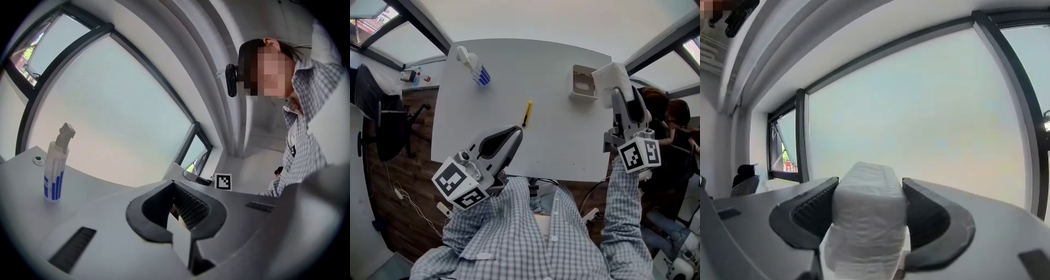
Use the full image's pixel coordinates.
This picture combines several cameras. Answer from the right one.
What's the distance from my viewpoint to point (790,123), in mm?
Approximately 1354 mm.
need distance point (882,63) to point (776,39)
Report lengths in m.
Approximately 0.897 m.
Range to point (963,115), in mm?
Approximately 587 mm.
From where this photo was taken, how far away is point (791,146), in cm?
Approximately 143.3 cm.
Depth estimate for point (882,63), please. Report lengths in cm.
Approximately 78.2 cm.
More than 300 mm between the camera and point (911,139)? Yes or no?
Yes.
